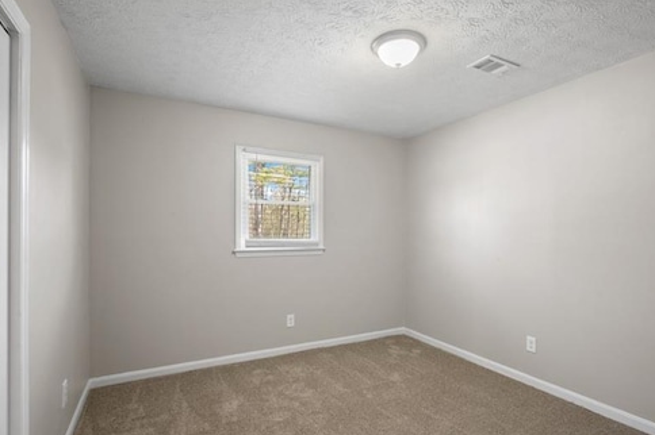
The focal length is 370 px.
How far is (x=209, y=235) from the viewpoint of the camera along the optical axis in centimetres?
365

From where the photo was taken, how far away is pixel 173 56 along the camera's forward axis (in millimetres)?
2680

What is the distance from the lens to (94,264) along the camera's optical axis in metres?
3.23

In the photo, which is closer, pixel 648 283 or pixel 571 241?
pixel 648 283

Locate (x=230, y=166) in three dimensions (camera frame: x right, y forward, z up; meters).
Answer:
(-0.95, 3.76, 0.50)

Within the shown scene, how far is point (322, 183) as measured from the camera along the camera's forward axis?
13.8 feet

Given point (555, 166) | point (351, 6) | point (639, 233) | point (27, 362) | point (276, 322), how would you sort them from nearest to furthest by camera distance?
point (27, 362) → point (351, 6) → point (639, 233) → point (555, 166) → point (276, 322)

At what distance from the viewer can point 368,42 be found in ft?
7.91

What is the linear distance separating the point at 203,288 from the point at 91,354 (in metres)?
1.01

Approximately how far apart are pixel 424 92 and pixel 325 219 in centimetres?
174

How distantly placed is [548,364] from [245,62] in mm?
3386

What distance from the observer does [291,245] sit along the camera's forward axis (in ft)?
13.4

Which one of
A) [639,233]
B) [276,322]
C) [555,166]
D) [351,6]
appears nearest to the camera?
[351,6]

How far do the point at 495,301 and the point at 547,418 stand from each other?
113 centimetres

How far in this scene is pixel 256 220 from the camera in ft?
13.0

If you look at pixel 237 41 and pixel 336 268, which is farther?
pixel 336 268

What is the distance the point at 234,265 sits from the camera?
3.76m

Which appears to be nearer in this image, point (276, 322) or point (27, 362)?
point (27, 362)

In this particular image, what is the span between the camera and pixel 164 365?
3.42 meters

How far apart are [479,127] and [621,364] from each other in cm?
237

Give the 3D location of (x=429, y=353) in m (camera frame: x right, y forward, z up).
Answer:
(1.12, 3.91, -1.48)

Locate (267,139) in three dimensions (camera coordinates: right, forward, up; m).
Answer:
(-0.62, 3.94, 0.81)

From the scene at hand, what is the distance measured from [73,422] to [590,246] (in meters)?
3.87
